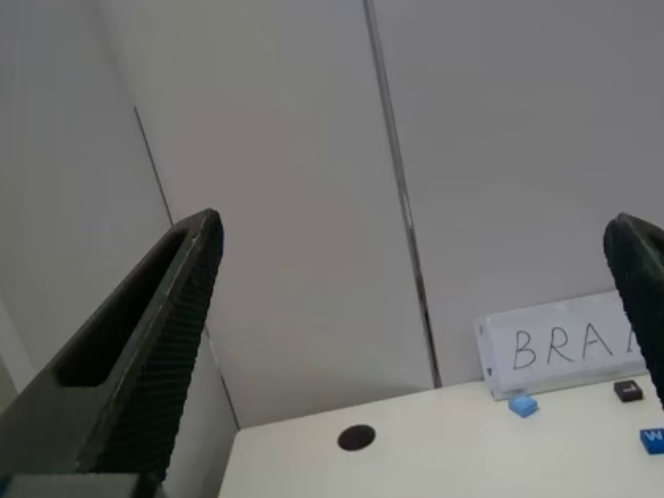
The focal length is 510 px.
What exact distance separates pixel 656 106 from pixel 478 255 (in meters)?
0.34

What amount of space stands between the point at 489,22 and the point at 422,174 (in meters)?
0.22

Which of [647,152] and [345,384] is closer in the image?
[647,152]

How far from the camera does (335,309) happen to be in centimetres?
81.7

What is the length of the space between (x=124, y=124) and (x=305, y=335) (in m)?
0.41

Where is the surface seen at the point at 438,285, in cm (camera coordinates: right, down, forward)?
(16.8, 5.7, 78.9)

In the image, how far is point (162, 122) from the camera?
2.391 feet

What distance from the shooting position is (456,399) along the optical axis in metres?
0.80

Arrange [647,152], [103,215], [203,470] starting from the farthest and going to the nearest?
[203,470] > [647,152] > [103,215]

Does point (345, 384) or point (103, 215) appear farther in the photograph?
point (345, 384)

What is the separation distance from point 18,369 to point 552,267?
702 mm

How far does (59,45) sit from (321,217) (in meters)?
0.39

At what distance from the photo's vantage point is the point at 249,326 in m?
0.84

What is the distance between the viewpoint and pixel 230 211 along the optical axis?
0.77 metres

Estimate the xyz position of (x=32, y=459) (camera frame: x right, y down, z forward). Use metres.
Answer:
(-0.040, 0.028, 0.071)

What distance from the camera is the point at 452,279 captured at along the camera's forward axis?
30.91 inches

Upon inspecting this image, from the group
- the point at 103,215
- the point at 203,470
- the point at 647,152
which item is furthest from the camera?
the point at 203,470

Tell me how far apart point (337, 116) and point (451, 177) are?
18.7 centimetres

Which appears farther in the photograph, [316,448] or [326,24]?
[316,448]

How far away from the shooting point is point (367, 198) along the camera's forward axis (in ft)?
2.47

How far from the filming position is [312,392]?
34.29 inches

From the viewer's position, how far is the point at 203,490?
81.5cm

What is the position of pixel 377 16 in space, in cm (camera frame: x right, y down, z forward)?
(6.1, -31.0, 67.4)
